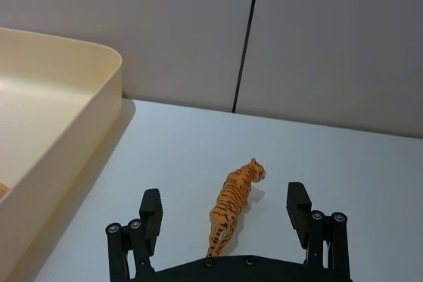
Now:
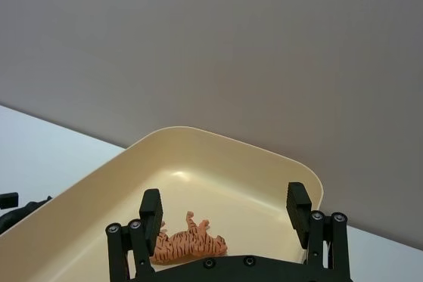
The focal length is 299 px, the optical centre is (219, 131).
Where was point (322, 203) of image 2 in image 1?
[140, 88]
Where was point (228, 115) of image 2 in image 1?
[23, 7]
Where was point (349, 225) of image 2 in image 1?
[167, 104]
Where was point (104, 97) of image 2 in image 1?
out of view
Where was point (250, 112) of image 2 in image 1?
[44, 0]
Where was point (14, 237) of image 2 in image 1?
out of view
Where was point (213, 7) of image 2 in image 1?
out of view
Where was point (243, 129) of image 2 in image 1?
[43, 22]
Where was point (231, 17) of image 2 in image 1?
out of view
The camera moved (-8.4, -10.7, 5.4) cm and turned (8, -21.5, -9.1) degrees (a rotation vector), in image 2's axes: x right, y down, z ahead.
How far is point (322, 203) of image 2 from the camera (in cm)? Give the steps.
In image 1: (140, 88)
Lens distortion: small
With the camera's turn undone = (140, 88) rotated by (-8, 21.5, 9.1) degrees = (258, 128)
Parallax in y = 128 - 203 = -75 px
Pixels from centre = 128 - 131 = -3 px
Depth = (focal length * move down - pixels from centre * move ahead) / parallax = (299 * (-10.7) - (-3) * 5.4) / (-75) = (-3199.3 - (-16.2)) / (-75) = -3183.1 / (-75) = 42.4 cm
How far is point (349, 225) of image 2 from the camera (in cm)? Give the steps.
In image 1: (167, 104)
Lens distortion: small
With the camera's turn undone = (167, 104) rotated by (-8, 21.5, 9.1) degrees = (282, 147)
Parallax in y = 147 - 225 = -78 px
Pixels from centre = 147 - 131 = 16 px
Depth = (focal length * move down - pixels from centre * move ahead) / parallax = (299 * (-10.7) - 16 * 5.4) / (-78) = (-3199.3 - 86.4) / (-78) = -3285.7 / (-78) = 42.1 cm
